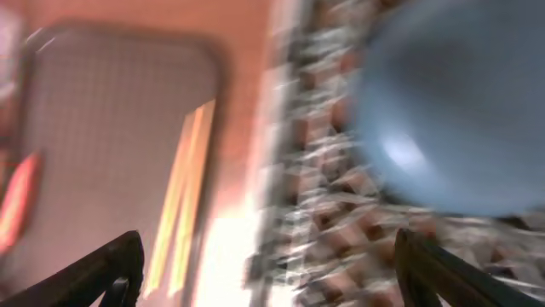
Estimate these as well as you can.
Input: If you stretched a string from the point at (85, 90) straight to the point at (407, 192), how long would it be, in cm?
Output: ~41 cm
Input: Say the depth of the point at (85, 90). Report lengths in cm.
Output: ~37 cm
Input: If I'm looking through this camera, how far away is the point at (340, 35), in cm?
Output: ~29 cm
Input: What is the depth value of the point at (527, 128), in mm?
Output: ~200 mm
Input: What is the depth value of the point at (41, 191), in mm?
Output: ~387 mm
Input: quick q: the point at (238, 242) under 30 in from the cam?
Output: yes
